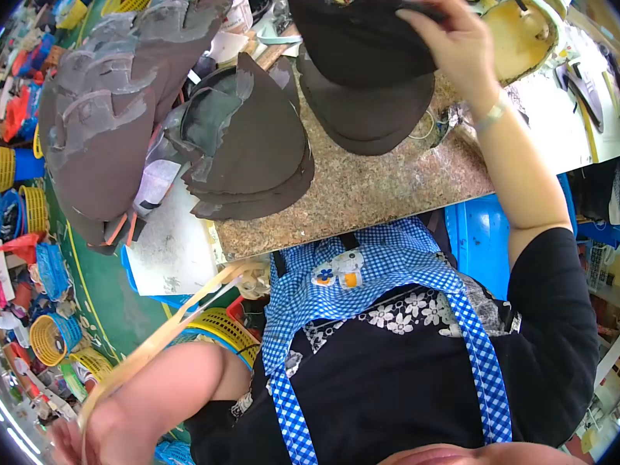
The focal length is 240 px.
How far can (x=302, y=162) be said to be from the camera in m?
0.320

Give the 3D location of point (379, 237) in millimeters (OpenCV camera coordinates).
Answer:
(115, 8, 391)

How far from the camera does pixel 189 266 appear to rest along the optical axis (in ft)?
1.198

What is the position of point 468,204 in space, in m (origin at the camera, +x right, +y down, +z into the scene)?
(0.447, -0.076, 0.569)

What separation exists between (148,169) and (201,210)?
0.109 metres

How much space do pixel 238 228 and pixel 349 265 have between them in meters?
0.171

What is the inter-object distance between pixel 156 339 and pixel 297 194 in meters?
0.259

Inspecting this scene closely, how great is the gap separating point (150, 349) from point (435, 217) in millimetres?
495

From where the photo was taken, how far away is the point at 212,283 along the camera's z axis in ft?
1.109

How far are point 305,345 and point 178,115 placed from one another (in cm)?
34.2

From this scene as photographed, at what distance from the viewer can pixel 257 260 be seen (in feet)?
1.667

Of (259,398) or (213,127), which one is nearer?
(259,398)

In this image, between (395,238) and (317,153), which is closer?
(317,153)

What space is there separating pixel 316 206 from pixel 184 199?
0.207 metres

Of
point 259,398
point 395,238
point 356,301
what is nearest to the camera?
point 259,398

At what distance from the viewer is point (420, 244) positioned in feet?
1.230

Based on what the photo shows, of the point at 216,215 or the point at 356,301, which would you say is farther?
the point at 216,215

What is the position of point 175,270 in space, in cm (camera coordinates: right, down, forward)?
(-23.3, 6.6, 36.8)

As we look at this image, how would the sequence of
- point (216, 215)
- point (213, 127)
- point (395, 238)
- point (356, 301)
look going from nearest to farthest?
point (356, 301) < point (213, 127) < point (216, 215) < point (395, 238)

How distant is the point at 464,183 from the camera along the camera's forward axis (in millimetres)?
309

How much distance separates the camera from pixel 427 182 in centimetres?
31.5

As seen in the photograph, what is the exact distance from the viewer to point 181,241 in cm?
35.7

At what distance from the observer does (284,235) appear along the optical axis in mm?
345
